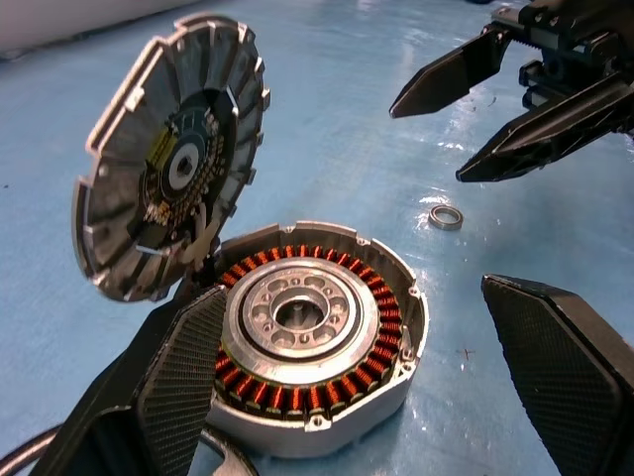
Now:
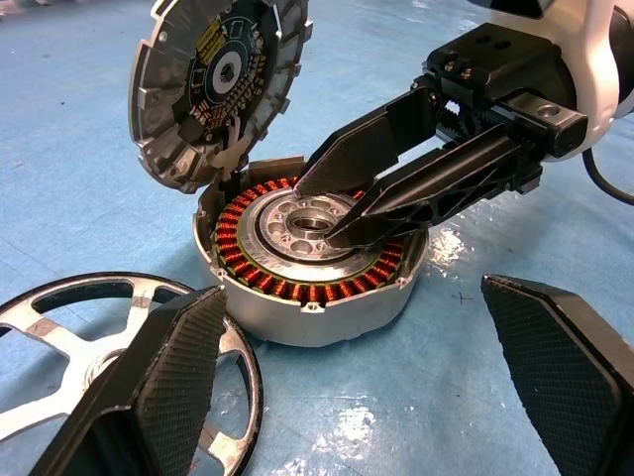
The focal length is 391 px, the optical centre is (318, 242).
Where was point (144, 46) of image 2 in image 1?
[82, 186]
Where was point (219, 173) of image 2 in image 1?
[190, 266]
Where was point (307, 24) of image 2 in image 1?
[264, 94]
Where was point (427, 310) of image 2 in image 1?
[434, 375]
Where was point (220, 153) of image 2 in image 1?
[188, 247]
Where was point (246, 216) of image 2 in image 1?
[227, 309]
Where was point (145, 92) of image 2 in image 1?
[91, 232]
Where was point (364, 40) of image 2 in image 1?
[317, 65]
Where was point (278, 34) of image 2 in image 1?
[235, 111]
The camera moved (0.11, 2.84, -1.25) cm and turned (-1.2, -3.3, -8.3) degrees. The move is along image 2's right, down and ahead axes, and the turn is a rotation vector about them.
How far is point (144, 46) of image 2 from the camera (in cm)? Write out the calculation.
In image 1: (82, 186)
Lens distortion: small
Without the rotation = (82, 186) rotated by (1.2, 3.3, 8.3) degrees = (121, 149)
Parallax in y = 149 − 46 = 103 px
Pixels from centre = 149 − 242 = -93 px
Depth = (focal length × move down − pixels from centre × move ahead) / parallax = (391 × 2.84 − (-93) × (-1.25)) / 103 = (1110.44 − 116.25) / 103 = 994.19 / 103 = 9.7 cm
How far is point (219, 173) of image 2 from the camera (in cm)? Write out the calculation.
In image 1: (190, 266)
Lens distortion: small
Without the rotation = (190, 266) rotated by (1.2, 3.3, 8.3) degrees = (213, 241)
Parallax in y = 241 − 173 = 68 px
Pixels from centre = 241 − 242 = -1 px
Depth = (focal length × move down − pixels from centre × move ahead) / parallax = (391 × 2.84 − (-1) × (-1.25)) / 68 = (1110.44 − 1.25) / 68 = 1109.19 / 68 = 16.3 cm
